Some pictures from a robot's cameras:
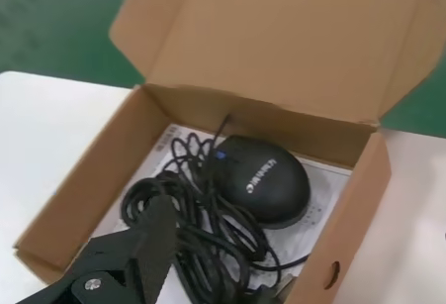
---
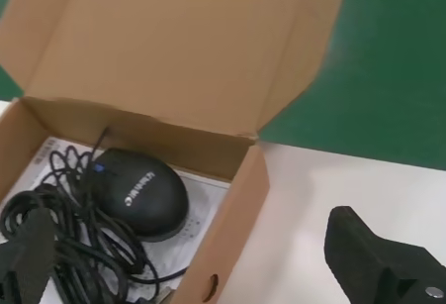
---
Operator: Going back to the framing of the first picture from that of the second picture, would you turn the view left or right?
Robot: Left
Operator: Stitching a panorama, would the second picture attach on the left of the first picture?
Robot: No
